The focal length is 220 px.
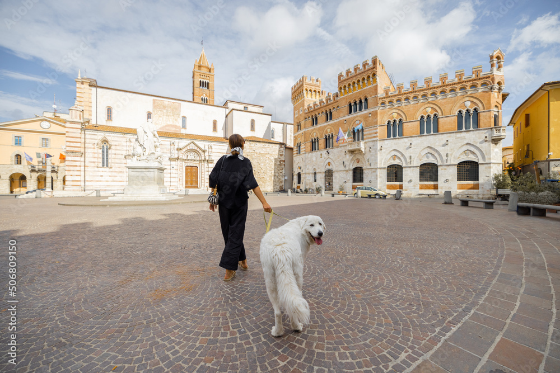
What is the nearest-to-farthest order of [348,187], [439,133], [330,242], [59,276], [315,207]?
1. [59,276]
2. [330,242]
3. [315,207]
4. [439,133]
5. [348,187]

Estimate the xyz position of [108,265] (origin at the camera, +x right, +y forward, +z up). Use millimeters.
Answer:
(-3221, 4090, -1497)

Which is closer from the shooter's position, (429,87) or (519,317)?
(519,317)

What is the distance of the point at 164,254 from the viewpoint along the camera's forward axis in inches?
189

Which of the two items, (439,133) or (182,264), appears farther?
(439,133)

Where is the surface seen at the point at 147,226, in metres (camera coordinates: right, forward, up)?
(-4.65, 7.59, -1.39)

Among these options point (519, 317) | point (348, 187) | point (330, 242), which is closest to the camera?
point (519, 317)

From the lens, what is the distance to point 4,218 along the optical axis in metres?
9.07

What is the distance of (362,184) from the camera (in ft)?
97.0

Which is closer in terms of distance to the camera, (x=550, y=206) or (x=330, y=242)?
(x=330, y=242)

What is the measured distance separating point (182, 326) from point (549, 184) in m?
20.5

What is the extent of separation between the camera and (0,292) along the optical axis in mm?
3082

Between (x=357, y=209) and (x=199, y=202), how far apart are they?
11501 millimetres

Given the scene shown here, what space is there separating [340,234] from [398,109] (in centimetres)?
2640

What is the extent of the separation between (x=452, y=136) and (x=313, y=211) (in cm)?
2240

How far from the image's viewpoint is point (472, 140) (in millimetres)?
23359

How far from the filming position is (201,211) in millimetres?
11641

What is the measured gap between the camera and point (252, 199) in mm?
21062

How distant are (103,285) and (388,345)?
397 cm

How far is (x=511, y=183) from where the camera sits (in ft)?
67.1

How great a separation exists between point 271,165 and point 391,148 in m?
19.8

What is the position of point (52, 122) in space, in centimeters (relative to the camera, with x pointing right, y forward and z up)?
(-4048, 3872, 1148)

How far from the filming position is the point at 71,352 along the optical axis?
204cm
